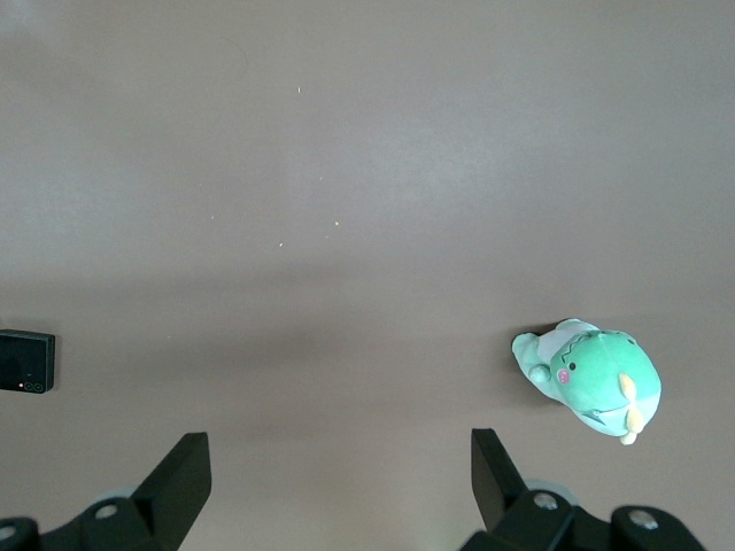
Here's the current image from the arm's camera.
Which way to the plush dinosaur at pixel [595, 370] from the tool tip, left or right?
right
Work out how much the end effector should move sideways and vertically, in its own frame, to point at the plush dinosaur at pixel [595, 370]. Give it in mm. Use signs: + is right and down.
242, 67
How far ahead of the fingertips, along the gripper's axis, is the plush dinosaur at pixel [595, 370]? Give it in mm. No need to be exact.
276
